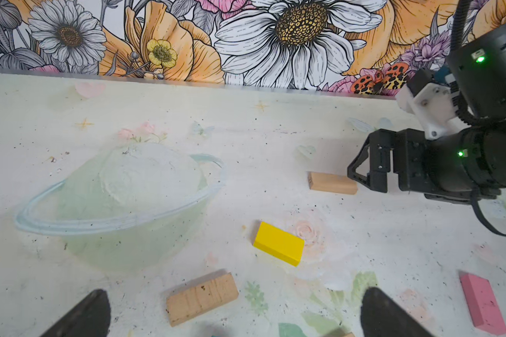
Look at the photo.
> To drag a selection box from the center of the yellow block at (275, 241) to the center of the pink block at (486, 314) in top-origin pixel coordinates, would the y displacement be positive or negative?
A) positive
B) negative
A)
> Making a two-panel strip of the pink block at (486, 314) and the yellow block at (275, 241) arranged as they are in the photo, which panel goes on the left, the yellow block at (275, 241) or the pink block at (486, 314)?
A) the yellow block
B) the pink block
A)
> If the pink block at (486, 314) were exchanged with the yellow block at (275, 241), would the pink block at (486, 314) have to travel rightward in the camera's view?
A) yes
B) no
B)
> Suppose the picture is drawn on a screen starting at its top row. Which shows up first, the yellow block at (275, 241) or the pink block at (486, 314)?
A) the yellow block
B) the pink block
A)
